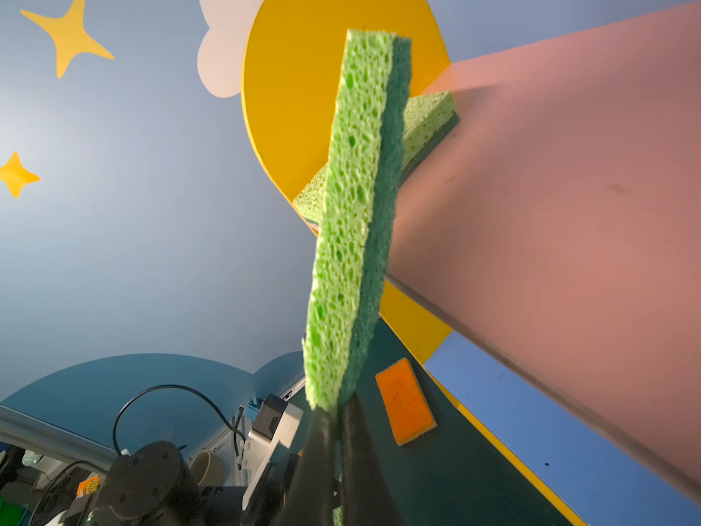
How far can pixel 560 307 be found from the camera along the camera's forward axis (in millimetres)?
101

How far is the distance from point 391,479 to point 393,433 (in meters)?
0.058

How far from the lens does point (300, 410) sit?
33.8cm

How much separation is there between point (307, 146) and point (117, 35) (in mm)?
388

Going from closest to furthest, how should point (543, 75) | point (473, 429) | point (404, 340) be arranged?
point (543, 75) < point (404, 340) < point (473, 429)

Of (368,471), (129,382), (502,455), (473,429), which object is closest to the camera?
(368,471)

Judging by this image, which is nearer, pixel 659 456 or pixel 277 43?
pixel 659 456

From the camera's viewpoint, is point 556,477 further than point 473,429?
No

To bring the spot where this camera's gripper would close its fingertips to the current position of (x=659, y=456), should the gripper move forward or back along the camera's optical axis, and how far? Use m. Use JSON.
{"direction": "back", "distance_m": 0.025}

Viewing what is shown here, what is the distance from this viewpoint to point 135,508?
9.63 inches

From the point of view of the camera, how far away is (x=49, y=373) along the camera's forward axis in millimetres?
544

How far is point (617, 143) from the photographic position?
4.96 inches

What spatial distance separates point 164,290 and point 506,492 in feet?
2.023

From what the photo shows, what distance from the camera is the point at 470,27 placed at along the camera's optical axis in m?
0.439

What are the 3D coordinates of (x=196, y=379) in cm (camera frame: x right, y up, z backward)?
(-35.4, -24.7, -67.2)

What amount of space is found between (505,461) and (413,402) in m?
0.140

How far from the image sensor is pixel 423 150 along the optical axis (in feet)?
0.643

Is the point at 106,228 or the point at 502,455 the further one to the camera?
the point at 106,228

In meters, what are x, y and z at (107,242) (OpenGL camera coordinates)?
(-0.422, 0.034, -0.482)

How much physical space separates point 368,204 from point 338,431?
0.061m

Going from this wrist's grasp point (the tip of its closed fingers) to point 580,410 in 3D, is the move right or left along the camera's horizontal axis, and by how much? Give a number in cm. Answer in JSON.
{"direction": "right", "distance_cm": 6.7}

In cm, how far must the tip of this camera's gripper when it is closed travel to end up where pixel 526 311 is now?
7.3

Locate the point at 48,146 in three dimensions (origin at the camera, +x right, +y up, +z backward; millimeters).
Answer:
(-451, 163, -398)

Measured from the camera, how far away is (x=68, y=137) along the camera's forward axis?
0.402m

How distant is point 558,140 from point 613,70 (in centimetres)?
5.2

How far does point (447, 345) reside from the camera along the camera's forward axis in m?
0.408

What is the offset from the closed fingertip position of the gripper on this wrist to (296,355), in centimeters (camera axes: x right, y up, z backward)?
(-12.9, -17.0, -65.0)
